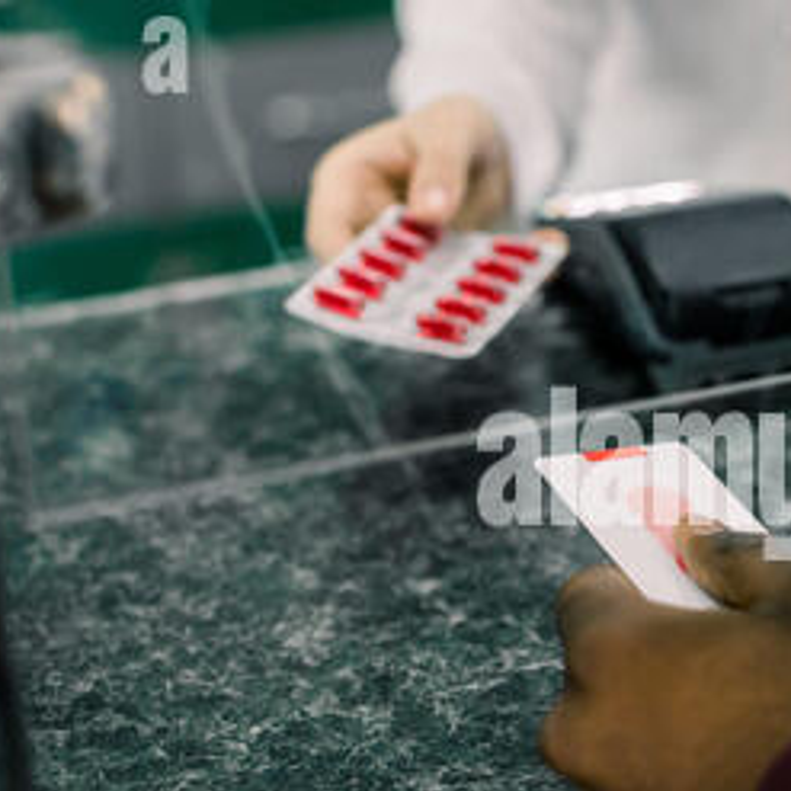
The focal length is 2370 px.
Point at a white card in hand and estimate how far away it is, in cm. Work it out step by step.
Position in the image: (645, 510)
Endpoints: (546, 456), (763, 533)
Size in the image = √((763 - 546)² + (533 - 456)²) = 230 px
True size ≈ 7.5 cm
Distance from the camera = focal length × true size / size in the image = 2370 × 7.5 / 230 = 77.3 cm
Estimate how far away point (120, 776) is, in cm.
71.0
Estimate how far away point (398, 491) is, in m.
0.847
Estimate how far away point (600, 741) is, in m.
0.667
